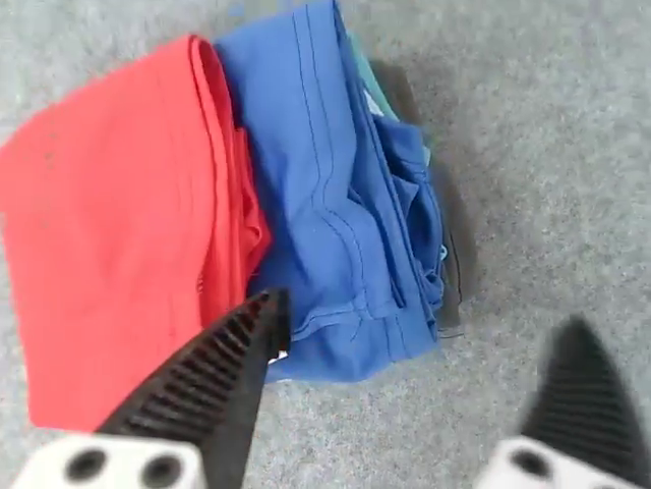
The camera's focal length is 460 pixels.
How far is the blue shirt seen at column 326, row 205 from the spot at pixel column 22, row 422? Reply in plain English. It's about 24.9 cm.
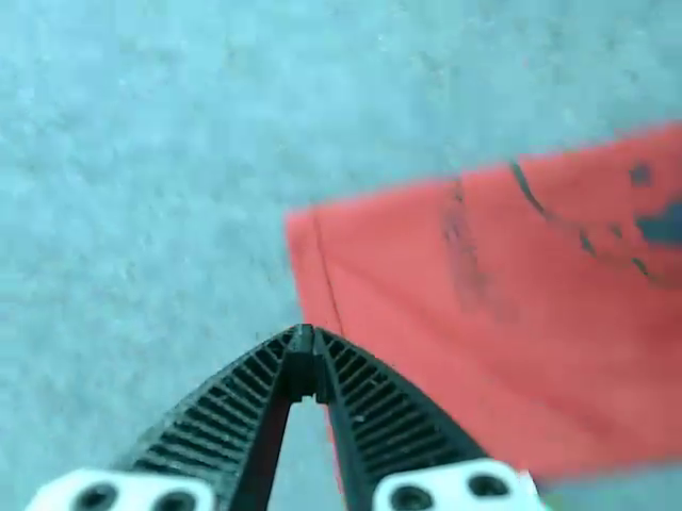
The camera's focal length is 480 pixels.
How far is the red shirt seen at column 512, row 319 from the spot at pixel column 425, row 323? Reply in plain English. It's about 3.9 cm.
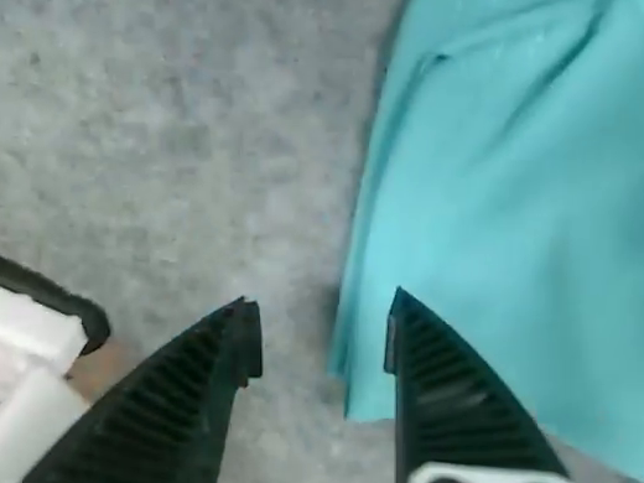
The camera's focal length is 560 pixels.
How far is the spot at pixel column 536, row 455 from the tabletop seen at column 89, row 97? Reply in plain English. It's about 11.9 cm.
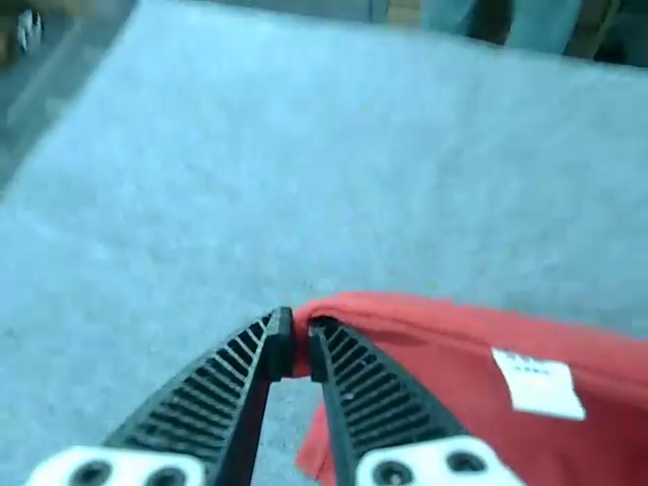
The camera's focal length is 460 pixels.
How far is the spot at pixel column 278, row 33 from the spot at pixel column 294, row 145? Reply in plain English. It's about 15.8 cm.
